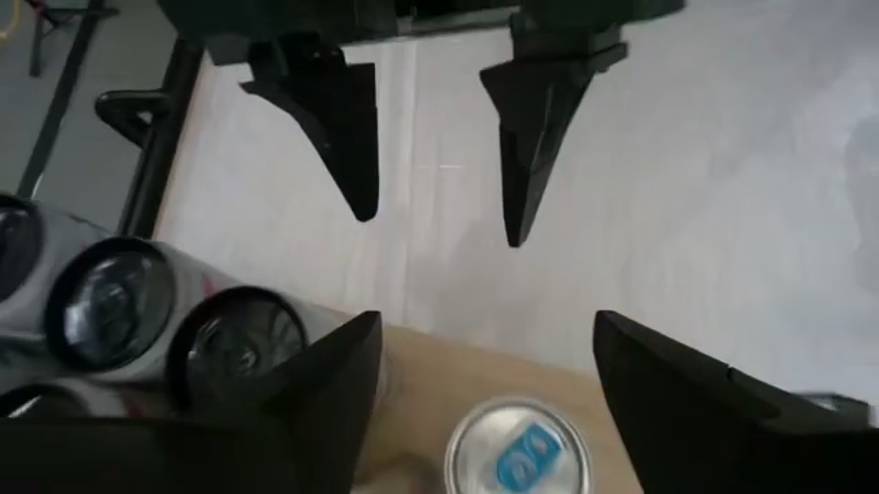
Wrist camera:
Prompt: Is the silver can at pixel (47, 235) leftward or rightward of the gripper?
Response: Left

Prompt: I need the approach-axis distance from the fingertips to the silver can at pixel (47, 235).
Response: Approximately 7.8 cm

